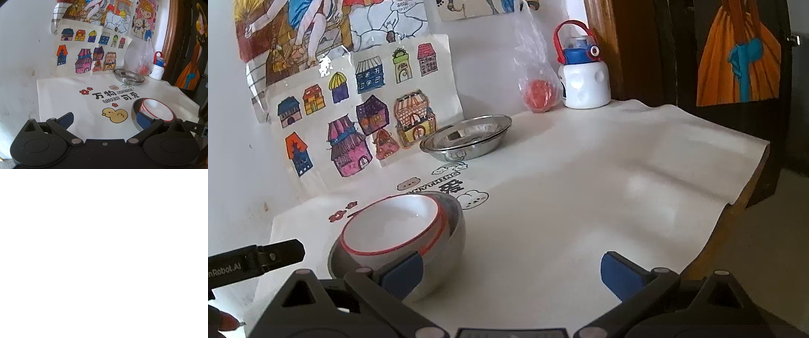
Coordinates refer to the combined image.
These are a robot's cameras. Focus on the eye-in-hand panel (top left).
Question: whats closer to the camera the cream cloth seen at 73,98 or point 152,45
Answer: cream cloth seen at 73,98

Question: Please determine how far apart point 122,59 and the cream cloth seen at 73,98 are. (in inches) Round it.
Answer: 15

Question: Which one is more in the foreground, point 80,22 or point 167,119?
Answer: point 167,119

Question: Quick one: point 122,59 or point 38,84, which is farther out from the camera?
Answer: point 122,59

